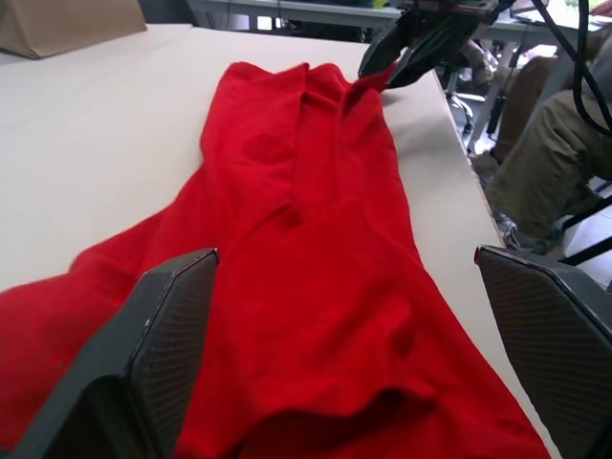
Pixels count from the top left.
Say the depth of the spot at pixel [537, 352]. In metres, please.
Approximately 0.075 m

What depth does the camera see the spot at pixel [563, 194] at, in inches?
Approximately 37.8 in

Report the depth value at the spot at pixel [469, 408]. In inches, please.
Approximately 5.0 in

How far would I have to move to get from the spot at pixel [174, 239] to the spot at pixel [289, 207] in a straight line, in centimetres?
Approximately 6.2 cm

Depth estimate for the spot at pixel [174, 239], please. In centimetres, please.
Approximately 18.6 cm

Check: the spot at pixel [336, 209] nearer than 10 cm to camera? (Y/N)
N

